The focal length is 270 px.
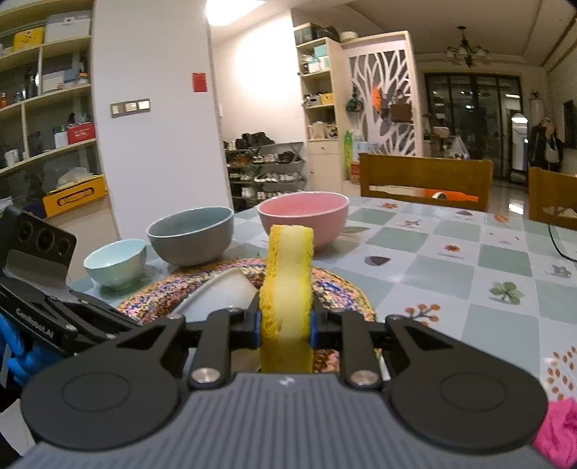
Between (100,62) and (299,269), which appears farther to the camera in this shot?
(100,62)

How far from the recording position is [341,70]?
2.413 meters

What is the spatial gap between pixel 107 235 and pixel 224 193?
887 millimetres

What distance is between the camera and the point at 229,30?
2.647 m

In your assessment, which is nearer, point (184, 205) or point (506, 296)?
point (506, 296)

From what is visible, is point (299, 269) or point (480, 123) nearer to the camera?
point (299, 269)

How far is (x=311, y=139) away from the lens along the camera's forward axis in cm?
278.5

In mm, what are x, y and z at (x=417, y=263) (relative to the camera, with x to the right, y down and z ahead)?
(205, 43, 377)

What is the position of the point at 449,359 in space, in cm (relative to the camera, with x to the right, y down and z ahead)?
(4.5, 3.4, 5.8)

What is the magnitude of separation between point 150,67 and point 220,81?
2.019 m

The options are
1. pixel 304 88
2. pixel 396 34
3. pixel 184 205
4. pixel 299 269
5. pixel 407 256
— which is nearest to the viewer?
pixel 299 269

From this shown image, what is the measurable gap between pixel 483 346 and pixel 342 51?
9.980ft

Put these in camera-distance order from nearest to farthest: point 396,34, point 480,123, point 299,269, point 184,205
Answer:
1. point 299,269
2. point 184,205
3. point 396,34
4. point 480,123

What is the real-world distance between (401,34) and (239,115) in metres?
2.146

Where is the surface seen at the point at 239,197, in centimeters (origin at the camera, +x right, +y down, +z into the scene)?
(-56.6, -48.3, 338.7)

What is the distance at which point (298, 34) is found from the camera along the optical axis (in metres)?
2.315

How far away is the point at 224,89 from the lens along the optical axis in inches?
121.55

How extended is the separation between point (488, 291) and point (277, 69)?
10.064 feet

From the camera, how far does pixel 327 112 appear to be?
268.6cm

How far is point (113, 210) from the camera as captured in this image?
133.8cm

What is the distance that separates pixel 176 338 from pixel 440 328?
0.878 feet

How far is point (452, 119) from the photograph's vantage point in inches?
158.53

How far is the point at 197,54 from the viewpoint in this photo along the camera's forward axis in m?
1.501
